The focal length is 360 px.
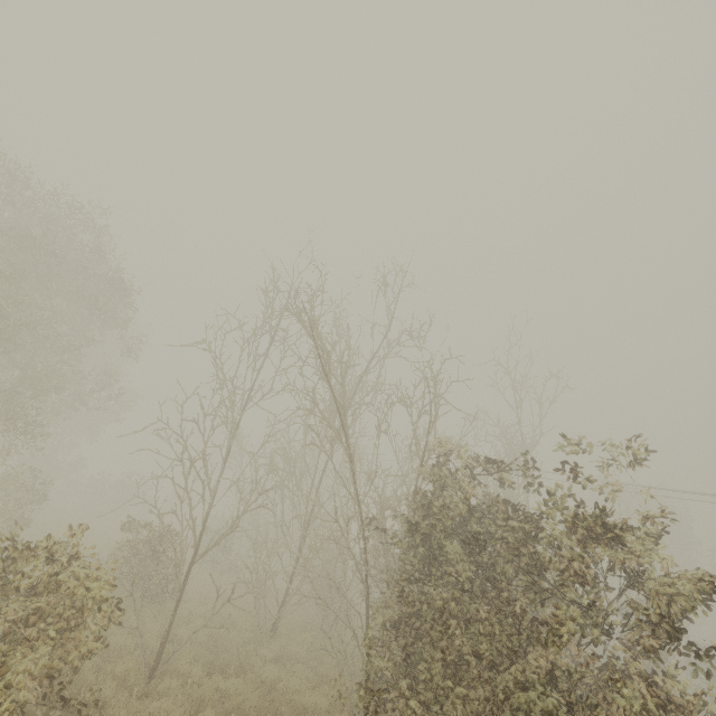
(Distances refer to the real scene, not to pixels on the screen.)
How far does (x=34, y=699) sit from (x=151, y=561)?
9.04m

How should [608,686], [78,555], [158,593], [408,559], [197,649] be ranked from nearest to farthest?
[608,686], [78,555], [408,559], [197,649], [158,593]

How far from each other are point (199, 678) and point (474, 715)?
6.55 meters

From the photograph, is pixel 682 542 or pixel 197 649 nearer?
pixel 197 649

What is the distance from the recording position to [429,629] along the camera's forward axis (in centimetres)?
653

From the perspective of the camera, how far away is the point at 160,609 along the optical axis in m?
11.3

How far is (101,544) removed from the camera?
20.2m

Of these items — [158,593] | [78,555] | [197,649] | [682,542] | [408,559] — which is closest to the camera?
[78,555]

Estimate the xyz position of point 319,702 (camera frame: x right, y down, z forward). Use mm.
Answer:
(-867, 7725, 8039)

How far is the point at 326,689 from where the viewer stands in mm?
8883

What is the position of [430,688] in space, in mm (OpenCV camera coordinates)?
(1238, 5670, 6141)

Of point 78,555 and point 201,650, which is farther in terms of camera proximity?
point 201,650

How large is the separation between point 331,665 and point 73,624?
7.29 m

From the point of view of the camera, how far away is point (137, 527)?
12.8 meters

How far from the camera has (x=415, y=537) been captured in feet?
24.1

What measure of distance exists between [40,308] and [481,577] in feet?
53.4

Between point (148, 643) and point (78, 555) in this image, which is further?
point (148, 643)

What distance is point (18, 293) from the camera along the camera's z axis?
13.6 meters

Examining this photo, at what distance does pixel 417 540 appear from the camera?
728 centimetres

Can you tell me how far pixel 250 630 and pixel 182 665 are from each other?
12.8 ft

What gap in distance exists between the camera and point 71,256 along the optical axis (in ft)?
55.7
